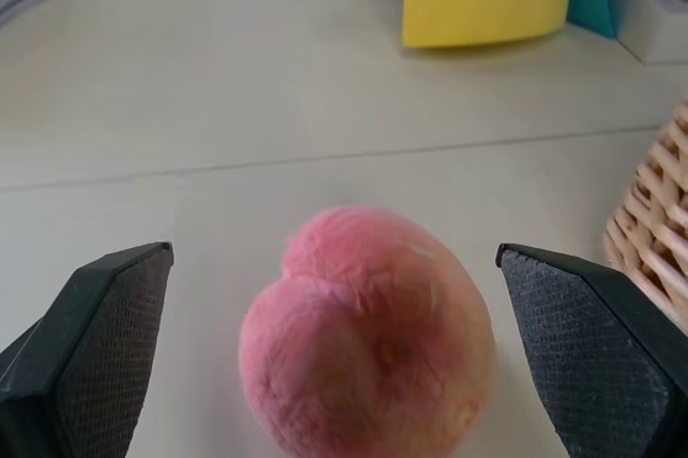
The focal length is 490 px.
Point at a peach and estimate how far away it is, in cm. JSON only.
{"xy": [363, 341], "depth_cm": 11.1}
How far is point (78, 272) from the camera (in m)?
0.077
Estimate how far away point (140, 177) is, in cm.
24.9
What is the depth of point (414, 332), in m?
0.111
